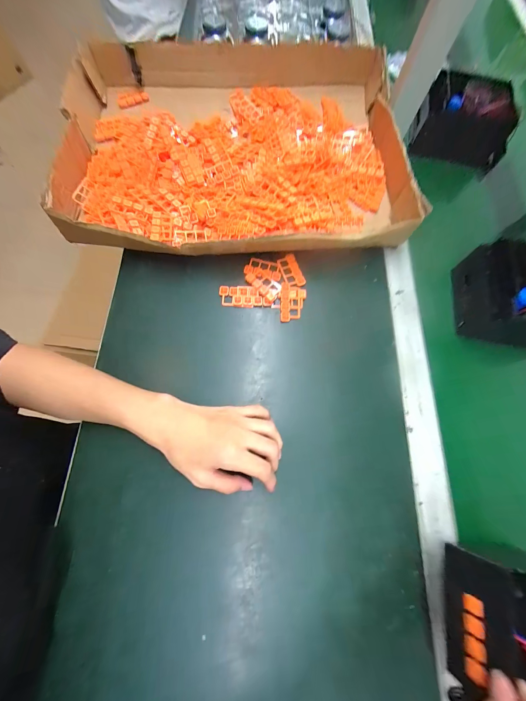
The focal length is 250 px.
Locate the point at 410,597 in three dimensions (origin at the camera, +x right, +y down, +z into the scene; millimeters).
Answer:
(156, 261, 270)

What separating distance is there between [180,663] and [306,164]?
0.757m

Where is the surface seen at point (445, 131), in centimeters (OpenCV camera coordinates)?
(33.5, -40.2, 46.8)

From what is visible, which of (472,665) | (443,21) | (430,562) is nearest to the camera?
(472,665)

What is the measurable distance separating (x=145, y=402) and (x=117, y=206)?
276 millimetres

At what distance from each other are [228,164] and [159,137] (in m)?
0.117

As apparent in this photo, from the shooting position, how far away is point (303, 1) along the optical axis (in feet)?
2.046

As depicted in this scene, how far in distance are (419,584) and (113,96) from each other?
2.629ft

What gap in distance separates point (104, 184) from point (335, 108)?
0.426 m

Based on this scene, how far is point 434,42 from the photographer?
33.7 centimetres

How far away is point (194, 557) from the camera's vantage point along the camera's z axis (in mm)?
424

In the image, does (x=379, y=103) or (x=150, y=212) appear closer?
(x=150, y=212)

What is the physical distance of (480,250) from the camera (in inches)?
14.03

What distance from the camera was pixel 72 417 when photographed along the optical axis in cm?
28.4

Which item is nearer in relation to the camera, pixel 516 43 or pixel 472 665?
pixel 472 665

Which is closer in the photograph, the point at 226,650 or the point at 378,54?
the point at 226,650

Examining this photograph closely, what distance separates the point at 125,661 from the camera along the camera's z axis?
13.72 inches

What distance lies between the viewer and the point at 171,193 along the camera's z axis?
1.255 ft

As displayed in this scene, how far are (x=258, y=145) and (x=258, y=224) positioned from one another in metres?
0.181

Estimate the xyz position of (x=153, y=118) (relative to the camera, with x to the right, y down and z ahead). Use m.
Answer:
(-0.179, -0.382, 0.419)

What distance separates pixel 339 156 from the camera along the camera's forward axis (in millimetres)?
427

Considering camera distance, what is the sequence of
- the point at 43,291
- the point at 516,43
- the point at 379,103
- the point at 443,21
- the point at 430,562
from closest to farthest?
the point at 430,562
the point at 443,21
the point at 379,103
the point at 516,43
the point at 43,291

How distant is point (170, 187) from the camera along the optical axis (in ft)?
1.267
